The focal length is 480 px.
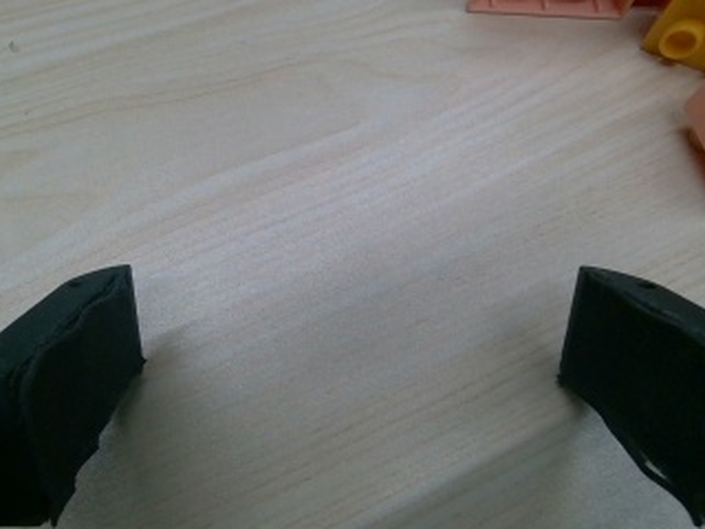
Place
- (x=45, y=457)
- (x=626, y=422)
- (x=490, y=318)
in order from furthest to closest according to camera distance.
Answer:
(x=490, y=318) > (x=626, y=422) > (x=45, y=457)

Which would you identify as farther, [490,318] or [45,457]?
[490,318]

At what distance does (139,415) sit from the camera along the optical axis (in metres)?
0.09

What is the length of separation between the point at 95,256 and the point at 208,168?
0.04m

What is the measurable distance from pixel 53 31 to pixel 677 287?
18.7cm

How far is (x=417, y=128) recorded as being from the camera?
0.13 metres

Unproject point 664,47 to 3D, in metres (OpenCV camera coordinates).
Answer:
(0.088, -0.061, 0.143)

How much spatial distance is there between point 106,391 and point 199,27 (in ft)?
0.39

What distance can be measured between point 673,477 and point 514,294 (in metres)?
0.05

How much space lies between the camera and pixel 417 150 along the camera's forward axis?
12.8 centimetres

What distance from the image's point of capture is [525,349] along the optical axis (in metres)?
0.10

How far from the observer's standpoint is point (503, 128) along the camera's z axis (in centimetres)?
13.3

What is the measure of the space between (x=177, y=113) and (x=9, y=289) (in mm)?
62

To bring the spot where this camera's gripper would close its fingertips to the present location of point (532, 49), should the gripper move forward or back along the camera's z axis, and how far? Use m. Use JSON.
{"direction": "forward", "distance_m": 0.034}

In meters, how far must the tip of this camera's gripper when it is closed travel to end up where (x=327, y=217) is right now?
0.02

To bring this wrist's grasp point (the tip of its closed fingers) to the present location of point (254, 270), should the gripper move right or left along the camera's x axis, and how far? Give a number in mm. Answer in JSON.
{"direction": "left", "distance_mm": 22}

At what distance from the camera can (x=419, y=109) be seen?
13.5 centimetres

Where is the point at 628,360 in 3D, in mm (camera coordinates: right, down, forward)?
(42, 15, 77)

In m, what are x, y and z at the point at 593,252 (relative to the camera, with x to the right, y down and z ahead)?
(0.056, -0.003, 0.117)

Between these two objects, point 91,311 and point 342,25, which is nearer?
point 91,311

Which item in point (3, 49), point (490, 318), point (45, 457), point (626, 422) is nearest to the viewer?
point (45, 457)

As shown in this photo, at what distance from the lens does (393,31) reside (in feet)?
0.49

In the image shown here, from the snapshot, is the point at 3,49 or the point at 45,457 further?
the point at 3,49

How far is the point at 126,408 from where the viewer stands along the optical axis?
93mm

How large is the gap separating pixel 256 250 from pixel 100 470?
0.06 metres

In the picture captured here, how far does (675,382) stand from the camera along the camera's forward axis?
0.07m

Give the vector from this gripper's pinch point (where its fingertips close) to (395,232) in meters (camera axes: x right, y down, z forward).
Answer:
(0.011, -0.015, 0.002)
